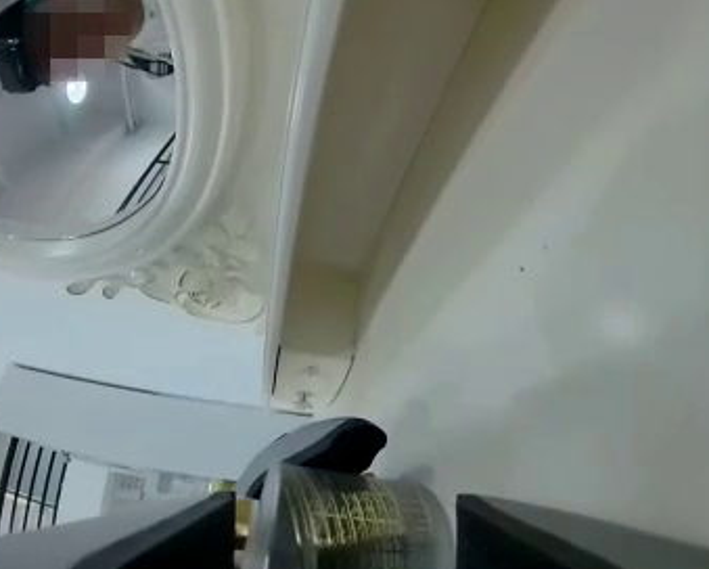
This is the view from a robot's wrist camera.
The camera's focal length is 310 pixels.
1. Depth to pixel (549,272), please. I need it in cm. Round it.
About 10 cm
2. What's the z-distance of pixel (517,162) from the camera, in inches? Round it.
About 5 in
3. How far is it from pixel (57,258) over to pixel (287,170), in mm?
About 407 mm
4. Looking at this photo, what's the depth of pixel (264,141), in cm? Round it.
About 24 cm
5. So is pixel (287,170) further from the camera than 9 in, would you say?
No
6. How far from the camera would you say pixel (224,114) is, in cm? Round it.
About 21 cm
